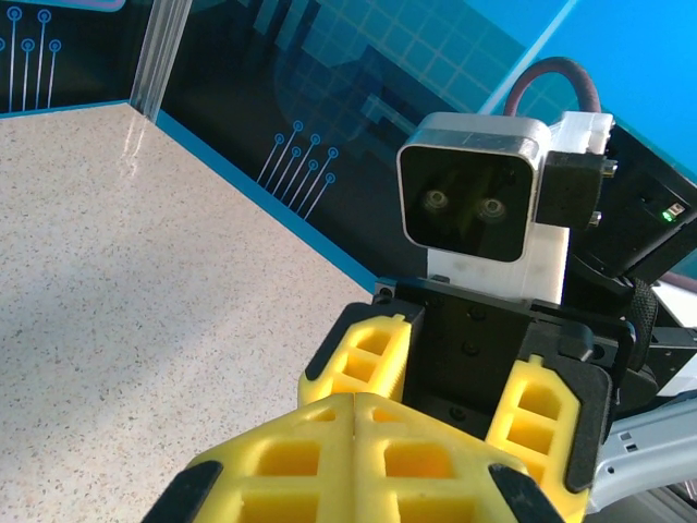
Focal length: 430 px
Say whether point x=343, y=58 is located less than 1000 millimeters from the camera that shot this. yes
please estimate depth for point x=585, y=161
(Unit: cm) 11.8 centimeters
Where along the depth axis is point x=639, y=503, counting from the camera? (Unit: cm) 52.5 centimeters
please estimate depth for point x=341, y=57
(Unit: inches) 24.8 inches
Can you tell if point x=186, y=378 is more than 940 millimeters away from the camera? no
